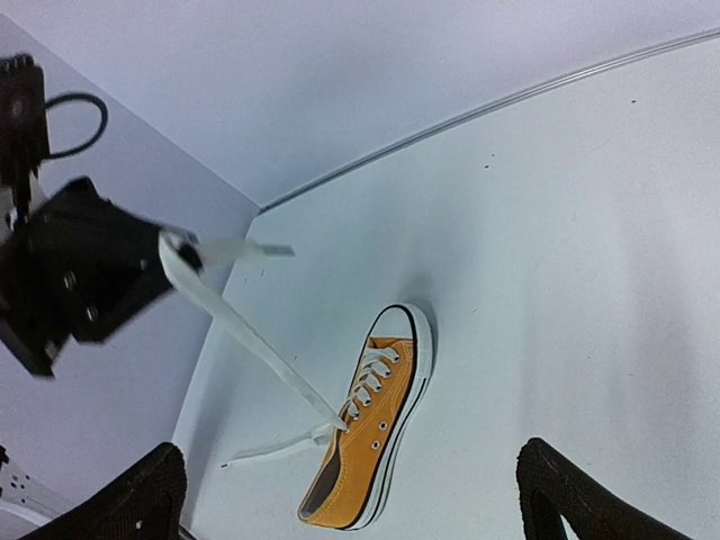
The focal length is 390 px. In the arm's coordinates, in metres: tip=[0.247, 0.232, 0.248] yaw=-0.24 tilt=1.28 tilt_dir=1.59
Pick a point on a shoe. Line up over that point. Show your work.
Shoe: at (345, 497)
Going straight down, the gripper lands at: (565, 494)
Gap right in the image ~ -0.183 m
Gap up in the image ~ 0.026 m
Image right, in the arm's axes = (cos(yaw), sin(yaw)) = (cos(-0.24), sin(-0.24)) = (0.971, -0.238)
Image up, in the arm's axes = (-sin(yaw), cos(yaw)) = (0.238, 0.971)
Move = gap right * image right + gap up * image up = -0.183 * (0.971, -0.238) + 0.026 * (0.238, 0.971) = (-0.172, 0.069) m
Goal = tip + move = (0.247, 0.232) + (-0.172, 0.069) = (0.075, 0.301) m
Distance to move = sqrt((-0.172)**2 + 0.069**2) = 0.185 m
Already lined up (within 0.02 m)? 0.185 >= 0.02, so no
